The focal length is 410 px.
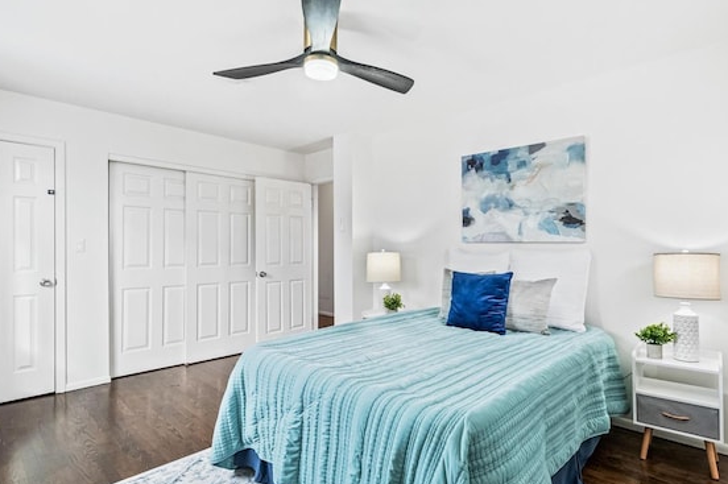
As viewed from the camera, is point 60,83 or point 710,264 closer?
point 710,264

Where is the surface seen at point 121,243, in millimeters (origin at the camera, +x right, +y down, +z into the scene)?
(-2301, 14, 3991)

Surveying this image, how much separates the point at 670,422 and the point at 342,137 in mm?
3641

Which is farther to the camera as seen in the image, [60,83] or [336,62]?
[60,83]

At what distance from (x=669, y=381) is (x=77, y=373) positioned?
179 inches

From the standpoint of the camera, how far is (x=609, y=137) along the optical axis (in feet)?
9.16

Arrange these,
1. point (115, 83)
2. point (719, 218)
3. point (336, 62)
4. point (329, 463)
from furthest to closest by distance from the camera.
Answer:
point (115, 83) > point (719, 218) > point (336, 62) > point (329, 463)

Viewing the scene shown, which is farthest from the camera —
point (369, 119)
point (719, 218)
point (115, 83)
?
point (369, 119)

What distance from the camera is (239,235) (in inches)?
189

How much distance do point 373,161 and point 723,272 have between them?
10.3 ft

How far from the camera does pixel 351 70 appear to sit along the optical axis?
2104mm

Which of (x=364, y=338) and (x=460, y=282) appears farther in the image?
(x=460, y=282)

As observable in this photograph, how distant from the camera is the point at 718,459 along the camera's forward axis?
2244 mm

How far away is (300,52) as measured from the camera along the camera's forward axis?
260 cm

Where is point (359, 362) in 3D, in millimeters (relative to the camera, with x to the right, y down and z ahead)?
(-19, 558, 1888)

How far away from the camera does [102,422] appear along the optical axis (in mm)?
2904

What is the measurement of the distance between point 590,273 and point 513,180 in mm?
936

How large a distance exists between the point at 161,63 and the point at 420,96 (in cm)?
188

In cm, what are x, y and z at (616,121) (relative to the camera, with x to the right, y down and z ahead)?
(176, -84, 276)

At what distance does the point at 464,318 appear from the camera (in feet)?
8.94

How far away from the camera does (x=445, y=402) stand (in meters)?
1.41

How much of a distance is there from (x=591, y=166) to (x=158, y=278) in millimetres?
4052

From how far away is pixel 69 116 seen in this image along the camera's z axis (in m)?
3.62
